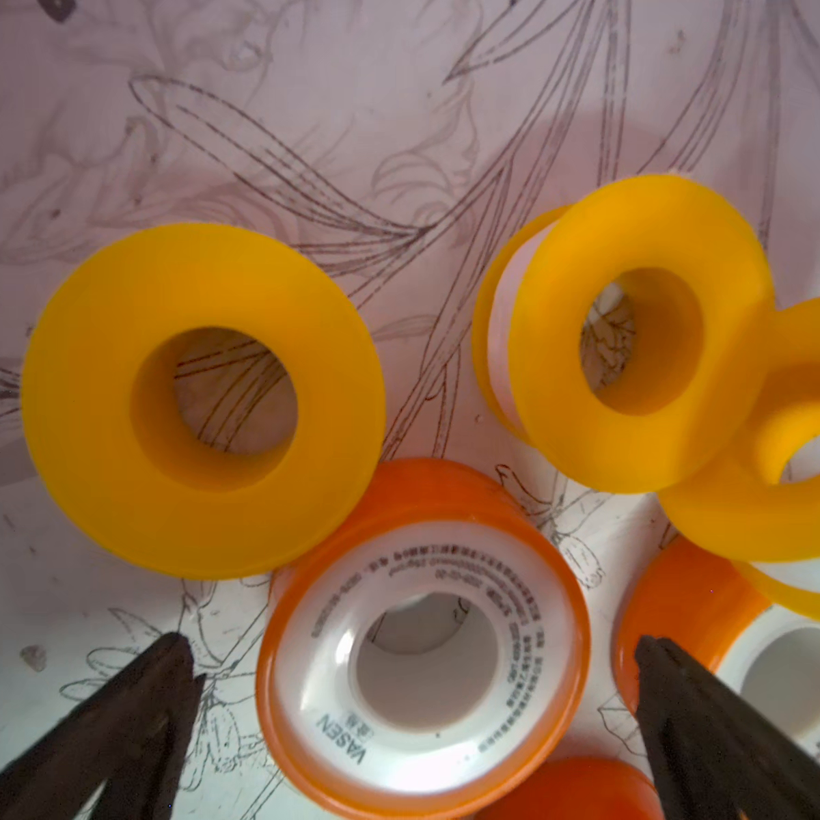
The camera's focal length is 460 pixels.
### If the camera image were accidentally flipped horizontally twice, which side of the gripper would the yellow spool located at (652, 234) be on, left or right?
right

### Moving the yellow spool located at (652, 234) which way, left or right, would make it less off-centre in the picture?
left

